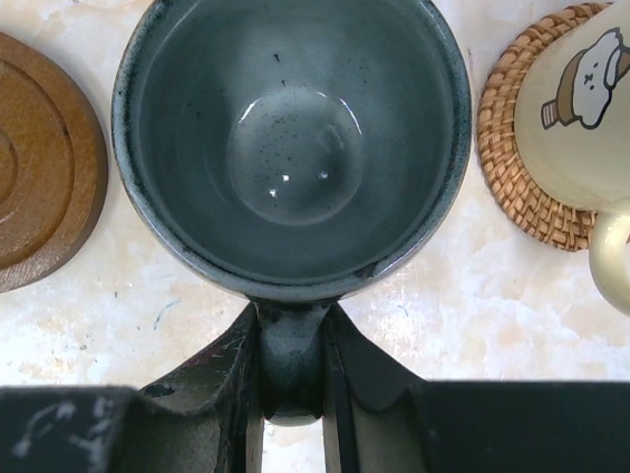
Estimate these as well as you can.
Ranking the spot at pixel [485, 182] and the spot at pixel [166, 135] by distance from the camera, which comes out farther?
A. the spot at pixel [166, 135]
B. the spot at pixel [485, 182]
B
Ranking the spot at pixel [110, 11] and the spot at pixel [590, 70] by distance from the camera, which comes out farther?
A. the spot at pixel [590, 70]
B. the spot at pixel [110, 11]
B
How much distance lies between the spot at pixel [166, 135] and the spot at pixel [42, 142], point to point?
A. 9.8 cm
B. 21.5 cm
A
Verify: the spot at pixel [42, 142] has smaller depth from the camera than the spot at pixel [525, 305].
A. No
B. Yes
B
distance camera the spot at pixel [164, 288]
A. 9.4 cm
B. 19.1 cm
B
Checking: how far is the spot at pixel [110, 11] from the spot at pixel [590, 70]?
A. 8.8 cm
B. 18.2 cm
B
Give the 3D distance separating the spot at pixel [164, 288] and the spot at pixel [525, 305].
A. 26.0 cm
B. 40.7 cm
C. 16.5 cm
D. 10.5 cm
C
